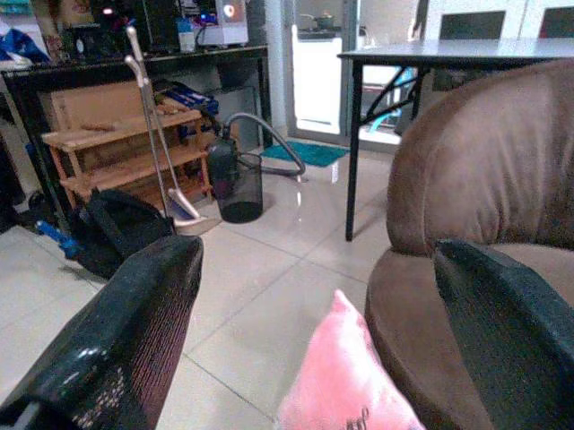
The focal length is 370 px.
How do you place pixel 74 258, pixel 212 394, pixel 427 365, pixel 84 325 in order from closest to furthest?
pixel 84 325
pixel 427 365
pixel 212 394
pixel 74 258

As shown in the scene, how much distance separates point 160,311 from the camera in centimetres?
7.2

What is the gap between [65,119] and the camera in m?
1.383

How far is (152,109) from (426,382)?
1239mm

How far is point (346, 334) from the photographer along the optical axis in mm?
616

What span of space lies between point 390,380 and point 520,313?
1.860 feet

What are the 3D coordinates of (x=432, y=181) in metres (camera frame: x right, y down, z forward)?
(0.264, -0.063, 0.680)

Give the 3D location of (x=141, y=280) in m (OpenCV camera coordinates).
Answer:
(-0.029, 0.013, 0.070)

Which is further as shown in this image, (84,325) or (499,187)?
(499,187)

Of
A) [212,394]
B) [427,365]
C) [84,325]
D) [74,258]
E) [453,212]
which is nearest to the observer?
[84,325]

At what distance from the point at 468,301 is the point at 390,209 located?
66.2 centimetres

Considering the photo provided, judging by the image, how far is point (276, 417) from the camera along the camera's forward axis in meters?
0.790

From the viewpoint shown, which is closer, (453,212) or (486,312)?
(486,312)

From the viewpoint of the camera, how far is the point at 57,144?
4.200ft

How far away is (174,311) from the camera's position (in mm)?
81

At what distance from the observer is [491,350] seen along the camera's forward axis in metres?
0.077

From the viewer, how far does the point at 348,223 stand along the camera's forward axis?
1.404 metres

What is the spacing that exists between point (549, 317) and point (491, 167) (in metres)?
0.748

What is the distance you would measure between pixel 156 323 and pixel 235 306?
1133 mm

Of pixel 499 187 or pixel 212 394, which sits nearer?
pixel 499 187

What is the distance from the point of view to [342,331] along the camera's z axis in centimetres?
62.3

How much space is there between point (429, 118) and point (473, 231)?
0.246 m

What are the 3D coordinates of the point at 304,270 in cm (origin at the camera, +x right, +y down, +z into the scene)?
(4.8, 19.9, 130.7)
